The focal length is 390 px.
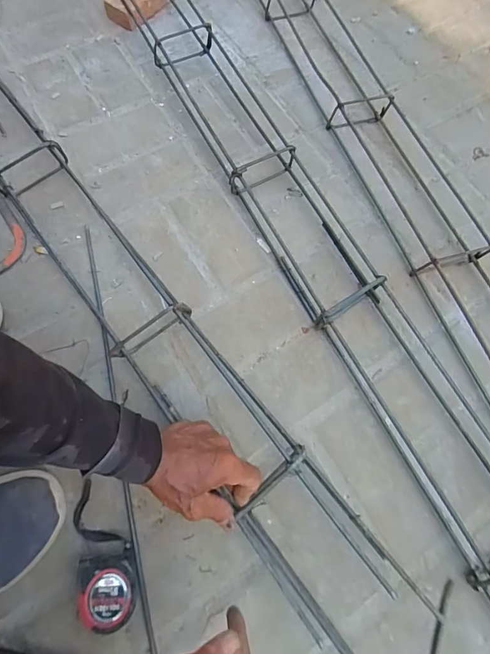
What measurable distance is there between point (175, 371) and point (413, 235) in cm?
46.7

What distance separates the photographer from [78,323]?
1.901ft

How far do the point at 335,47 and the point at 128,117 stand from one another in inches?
19.54

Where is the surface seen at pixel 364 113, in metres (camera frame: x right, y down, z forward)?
(0.239, -0.434, 0.747)

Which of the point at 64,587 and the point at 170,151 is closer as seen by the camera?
the point at 64,587

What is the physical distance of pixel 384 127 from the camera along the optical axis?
0.743 metres

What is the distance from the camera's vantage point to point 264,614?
0.546 meters

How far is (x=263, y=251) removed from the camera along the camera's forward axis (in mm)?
654

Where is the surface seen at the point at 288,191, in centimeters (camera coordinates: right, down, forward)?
(7.6, -25.0, 68.3)

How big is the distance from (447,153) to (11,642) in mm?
996

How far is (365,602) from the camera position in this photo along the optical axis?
568mm

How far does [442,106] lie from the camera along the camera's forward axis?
78.0 cm

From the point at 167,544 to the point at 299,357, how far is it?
30.3cm

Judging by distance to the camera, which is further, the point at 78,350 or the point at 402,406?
the point at 402,406

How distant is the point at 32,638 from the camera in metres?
0.495

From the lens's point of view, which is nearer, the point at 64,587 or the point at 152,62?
the point at 64,587

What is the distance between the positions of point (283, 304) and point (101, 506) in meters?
0.378

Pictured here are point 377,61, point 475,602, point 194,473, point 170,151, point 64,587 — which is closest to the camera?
point 194,473

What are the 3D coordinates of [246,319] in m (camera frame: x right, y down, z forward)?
(-0.001, -0.019, 0.622)

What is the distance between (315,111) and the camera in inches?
29.10

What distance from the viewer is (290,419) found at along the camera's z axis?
60.1cm

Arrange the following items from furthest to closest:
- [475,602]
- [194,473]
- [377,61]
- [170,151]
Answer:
1. [377,61]
2. [170,151]
3. [475,602]
4. [194,473]

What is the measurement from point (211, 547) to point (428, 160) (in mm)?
739
